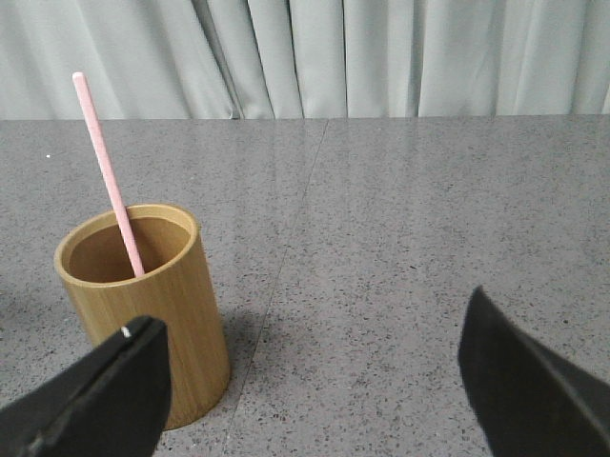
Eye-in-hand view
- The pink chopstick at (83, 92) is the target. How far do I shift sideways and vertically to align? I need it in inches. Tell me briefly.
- About 5.5 inches left and 1.6 inches up.
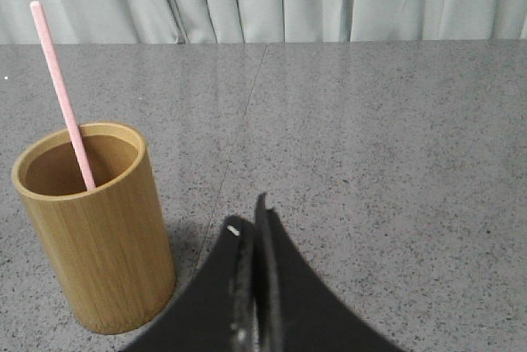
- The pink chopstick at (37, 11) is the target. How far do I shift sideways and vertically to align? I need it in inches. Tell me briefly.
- About 5.5 inches left and 1.6 inches up.
